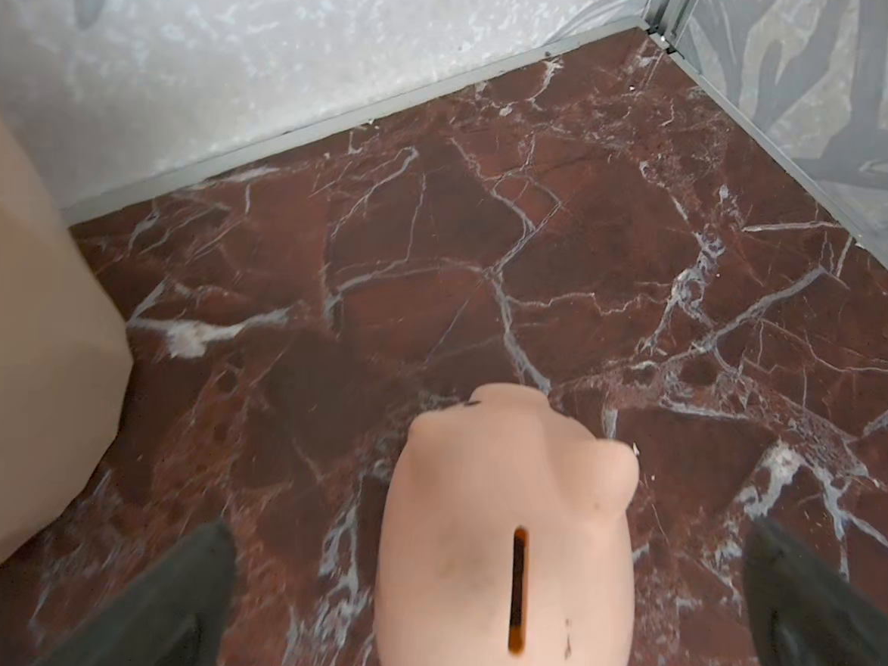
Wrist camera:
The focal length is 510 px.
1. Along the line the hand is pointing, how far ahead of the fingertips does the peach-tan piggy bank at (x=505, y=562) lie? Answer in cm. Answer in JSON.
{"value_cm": 4.1}
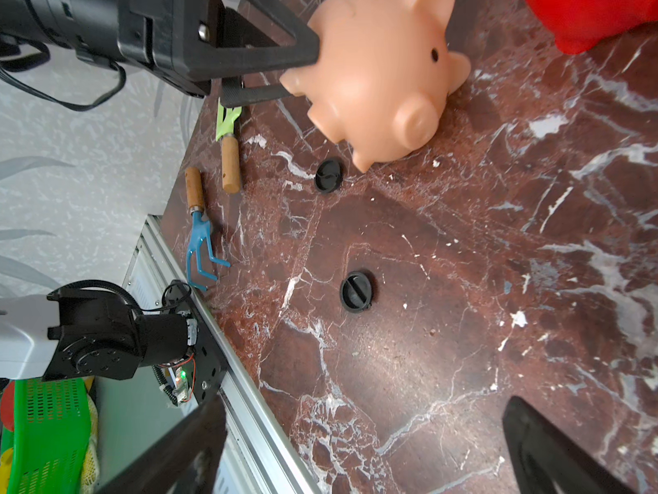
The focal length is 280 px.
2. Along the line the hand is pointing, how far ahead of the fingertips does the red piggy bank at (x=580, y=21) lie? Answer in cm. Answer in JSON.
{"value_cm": 12.2}
